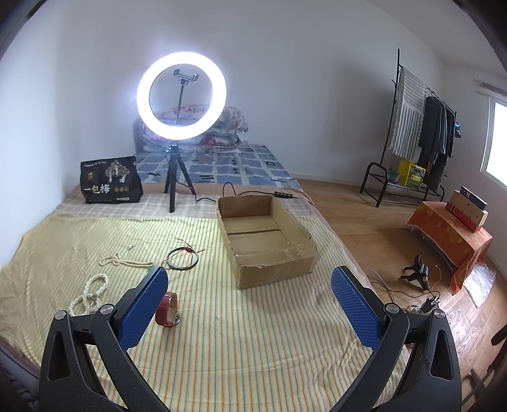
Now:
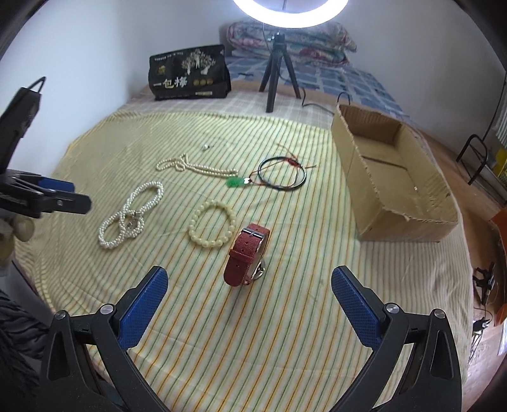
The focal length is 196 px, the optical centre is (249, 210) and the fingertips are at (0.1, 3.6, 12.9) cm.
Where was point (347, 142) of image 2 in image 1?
[221, 228]
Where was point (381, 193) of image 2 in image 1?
[252, 256]
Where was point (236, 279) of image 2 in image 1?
[162, 321]
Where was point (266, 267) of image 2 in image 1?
[181, 316]
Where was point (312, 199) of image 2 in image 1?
[203, 272]
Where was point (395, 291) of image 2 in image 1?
[275, 314]
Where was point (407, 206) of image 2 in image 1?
[277, 257]
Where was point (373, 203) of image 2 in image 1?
[236, 265]
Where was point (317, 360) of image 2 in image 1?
[229, 364]
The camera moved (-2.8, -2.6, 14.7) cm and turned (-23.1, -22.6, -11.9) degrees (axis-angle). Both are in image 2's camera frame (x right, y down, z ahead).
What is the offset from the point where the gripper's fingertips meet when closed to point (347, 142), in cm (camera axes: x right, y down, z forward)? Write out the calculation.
Match in image 1: (221, 228)
Lens distortion: too large to triangulate
Estimated depth ≈ 25.0 cm
Right of the camera ≈ 14.4 cm
Down from the camera ≈ -10.1 cm
Offset = (right, down, depth) - fingertips = (14.4, -10.1, 25.0) - (0.1, 3.6, 12.9) = (14.3, -13.7, 12.1) cm
Would the fingertips close on that exact spot? no
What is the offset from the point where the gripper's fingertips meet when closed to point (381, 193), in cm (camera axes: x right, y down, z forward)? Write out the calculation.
Match in image 1: (252, 256)
Lens distortion: too large to triangulate
Estimated depth ≈ 24.7 cm
Right of the camera ≈ 20.0 cm
Down from the camera ≈ -2.7 cm
Offset = (right, down, depth) - fingertips = (20.0, -2.7, 24.7) - (0.1, 3.6, 12.9) = (19.9, -6.3, 11.8) cm
Would the fingertips close on that exact spot? no
